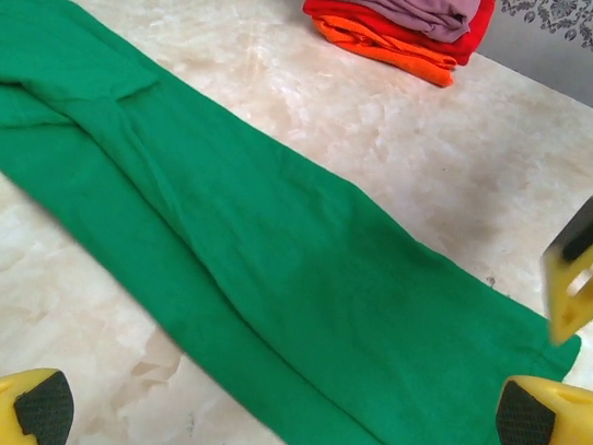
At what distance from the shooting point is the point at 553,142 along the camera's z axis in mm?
495

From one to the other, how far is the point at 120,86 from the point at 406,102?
0.300 m

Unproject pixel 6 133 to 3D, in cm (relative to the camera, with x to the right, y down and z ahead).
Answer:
(-22.9, -7.0, 33.0)

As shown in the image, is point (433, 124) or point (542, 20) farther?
point (542, 20)

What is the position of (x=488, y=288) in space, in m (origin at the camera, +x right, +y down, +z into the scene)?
(0.145, 0.050, 0.327)

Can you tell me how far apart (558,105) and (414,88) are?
0.655 feet

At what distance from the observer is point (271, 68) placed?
18.88 inches

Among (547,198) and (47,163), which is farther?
(547,198)

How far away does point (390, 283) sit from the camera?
31.1 centimetres

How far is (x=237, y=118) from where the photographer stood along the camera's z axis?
1.318 ft

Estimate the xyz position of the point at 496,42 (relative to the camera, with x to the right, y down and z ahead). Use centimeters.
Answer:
(29.8, -26.9, 65.7)

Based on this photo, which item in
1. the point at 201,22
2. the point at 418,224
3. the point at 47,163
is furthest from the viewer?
the point at 201,22

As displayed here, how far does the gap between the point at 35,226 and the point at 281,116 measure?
0.239 m

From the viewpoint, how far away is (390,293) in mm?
305

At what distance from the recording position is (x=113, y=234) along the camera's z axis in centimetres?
29.1

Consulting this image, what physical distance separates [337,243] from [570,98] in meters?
0.449

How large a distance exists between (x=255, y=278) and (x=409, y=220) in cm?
14.8

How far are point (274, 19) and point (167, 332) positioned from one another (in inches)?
17.72

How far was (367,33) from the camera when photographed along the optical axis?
1.709 ft

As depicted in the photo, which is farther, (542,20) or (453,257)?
(542,20)

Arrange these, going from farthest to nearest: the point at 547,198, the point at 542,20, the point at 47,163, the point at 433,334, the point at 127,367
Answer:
the point at 542,20 > the point at 547,198 > the point at 47,163 > the point at 433,334 > the point at 127,367

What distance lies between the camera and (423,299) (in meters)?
0.308

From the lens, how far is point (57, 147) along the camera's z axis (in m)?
0.332
